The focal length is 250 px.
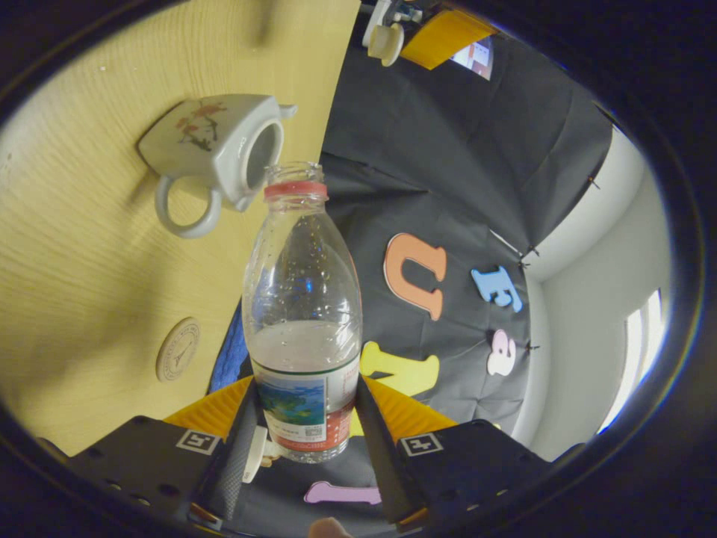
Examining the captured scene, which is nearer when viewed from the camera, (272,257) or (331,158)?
(272,257)

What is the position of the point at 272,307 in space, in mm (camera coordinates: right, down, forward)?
(-36, 19, 96)

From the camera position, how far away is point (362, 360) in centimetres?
65.0

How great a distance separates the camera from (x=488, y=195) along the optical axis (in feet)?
3.25

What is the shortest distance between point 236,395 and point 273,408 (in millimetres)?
21

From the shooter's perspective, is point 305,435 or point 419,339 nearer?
point 305,435

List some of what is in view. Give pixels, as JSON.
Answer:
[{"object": "coaster", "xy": [178, 349]}, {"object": "teapot lid", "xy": [386, 41]}]

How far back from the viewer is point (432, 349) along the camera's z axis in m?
0.78

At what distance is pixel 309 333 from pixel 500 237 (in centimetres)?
168.4

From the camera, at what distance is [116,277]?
0.376 feet

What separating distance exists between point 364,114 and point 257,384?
3.097 ft

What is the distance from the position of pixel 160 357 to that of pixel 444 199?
129.7cm

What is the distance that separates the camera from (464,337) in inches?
35.01

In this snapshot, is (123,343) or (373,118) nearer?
(123,343)

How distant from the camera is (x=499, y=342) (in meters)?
0.98

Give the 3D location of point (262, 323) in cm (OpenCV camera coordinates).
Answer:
(-4.1, 2.8, 9.7)

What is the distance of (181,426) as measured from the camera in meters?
0.06

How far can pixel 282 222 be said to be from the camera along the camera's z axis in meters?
0.10
